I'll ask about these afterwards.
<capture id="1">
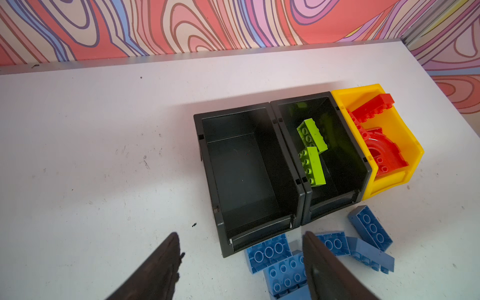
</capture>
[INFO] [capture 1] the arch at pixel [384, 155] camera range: 12.2 inches
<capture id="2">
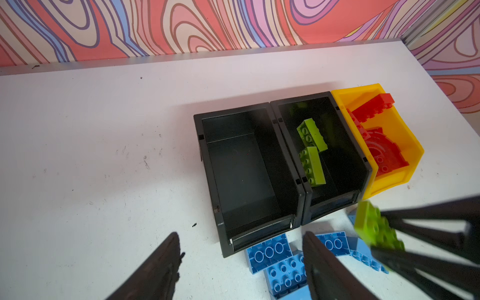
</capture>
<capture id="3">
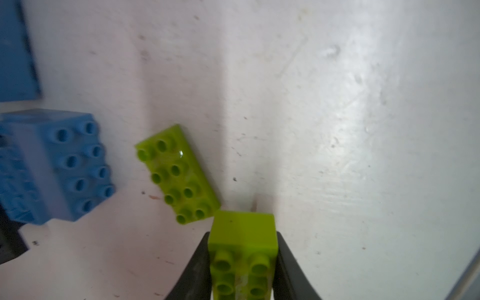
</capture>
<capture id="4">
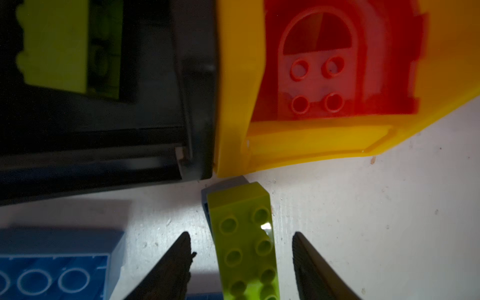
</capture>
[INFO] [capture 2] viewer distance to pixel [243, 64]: 15.7 inches
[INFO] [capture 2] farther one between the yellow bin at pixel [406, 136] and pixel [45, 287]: the yellow bin at pixel [406, 136]
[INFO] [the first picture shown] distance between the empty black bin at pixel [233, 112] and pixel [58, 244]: 11.4 inches
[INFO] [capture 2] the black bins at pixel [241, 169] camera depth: 11.8 inches
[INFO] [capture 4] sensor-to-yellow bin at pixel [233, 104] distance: 1.9 inches
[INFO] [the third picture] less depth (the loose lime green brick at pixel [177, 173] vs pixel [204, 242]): pixel [204, 242]
